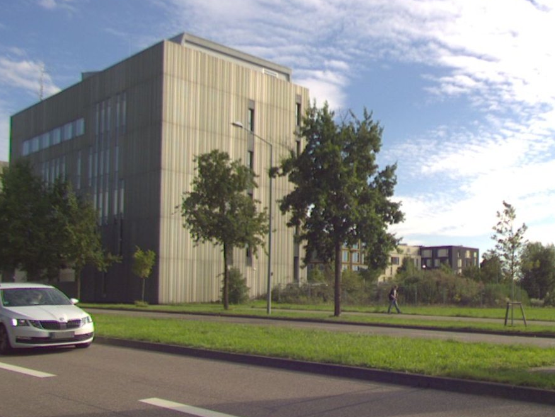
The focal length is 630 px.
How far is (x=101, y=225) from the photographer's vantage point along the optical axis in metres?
67.5

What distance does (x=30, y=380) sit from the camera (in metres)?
9.97

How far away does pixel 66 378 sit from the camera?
33.1 ft

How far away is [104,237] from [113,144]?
9057 mm

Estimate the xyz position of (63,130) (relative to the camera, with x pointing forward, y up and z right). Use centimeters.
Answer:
(7677, 829, -2380)

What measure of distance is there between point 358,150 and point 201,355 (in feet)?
68.6

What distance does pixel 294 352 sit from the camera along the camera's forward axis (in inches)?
428

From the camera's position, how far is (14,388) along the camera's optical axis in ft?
30.5

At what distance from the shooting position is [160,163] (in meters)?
59.7

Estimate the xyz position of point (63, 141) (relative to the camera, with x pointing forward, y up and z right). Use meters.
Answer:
(76.64, 7.13, -23.75)

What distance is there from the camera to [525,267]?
2374 cm

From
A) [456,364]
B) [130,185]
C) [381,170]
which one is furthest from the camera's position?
[130,185]

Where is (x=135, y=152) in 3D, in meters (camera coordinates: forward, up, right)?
(63.45, 5.06, -13.32)

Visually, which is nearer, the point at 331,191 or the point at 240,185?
the point at 331,191

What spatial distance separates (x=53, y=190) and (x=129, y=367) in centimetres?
5651

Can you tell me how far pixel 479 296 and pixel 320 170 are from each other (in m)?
31.9

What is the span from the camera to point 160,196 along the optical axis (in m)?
59.3

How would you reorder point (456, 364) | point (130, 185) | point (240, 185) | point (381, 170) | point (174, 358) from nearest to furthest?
point (456, 364) < point (174, 358) < point (381, 170) < point (240, 185) < point (130, 185)

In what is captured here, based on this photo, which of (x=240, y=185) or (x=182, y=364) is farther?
(x=240, y=185)

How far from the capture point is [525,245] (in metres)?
23.5

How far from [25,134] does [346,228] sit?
65.9 m

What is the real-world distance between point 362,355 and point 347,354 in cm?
27

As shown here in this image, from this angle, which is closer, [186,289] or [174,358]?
[174,358]
